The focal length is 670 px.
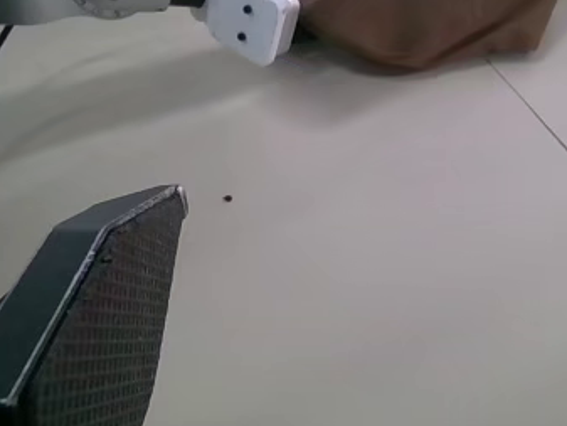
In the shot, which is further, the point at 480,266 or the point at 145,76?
the point at 145,76

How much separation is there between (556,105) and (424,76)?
9.9cm

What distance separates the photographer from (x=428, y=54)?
0.475 meters

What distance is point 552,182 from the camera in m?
0.420

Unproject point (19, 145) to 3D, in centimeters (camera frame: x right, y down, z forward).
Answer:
(-17.8, -4.6, 45.6)

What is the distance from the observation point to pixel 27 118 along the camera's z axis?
473 millimetres

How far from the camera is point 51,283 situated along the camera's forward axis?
70 millimetres

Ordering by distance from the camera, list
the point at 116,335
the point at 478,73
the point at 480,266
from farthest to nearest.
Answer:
1. the point at 478,73
2. the point at 480,266
3. the point at 116,335

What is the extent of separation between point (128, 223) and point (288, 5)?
34.3 centimetres

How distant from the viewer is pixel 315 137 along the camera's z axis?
1.495 feet

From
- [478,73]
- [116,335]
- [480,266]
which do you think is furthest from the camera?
[478,73]

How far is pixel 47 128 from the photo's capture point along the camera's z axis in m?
0.466

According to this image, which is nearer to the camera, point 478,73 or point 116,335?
point 116,335

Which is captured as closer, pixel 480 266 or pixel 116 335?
pixel 116 335

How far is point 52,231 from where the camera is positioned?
0.078 meters

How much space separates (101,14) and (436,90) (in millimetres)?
242

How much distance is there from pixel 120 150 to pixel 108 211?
0.378 m

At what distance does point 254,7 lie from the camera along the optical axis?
40.3 cm

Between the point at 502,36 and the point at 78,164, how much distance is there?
1.066 feet

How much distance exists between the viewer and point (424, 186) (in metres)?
0.424

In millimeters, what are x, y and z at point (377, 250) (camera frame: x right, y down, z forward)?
(56, 21, 391)

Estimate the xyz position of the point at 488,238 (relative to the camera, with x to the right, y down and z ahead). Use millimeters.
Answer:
(123, 15, 393)
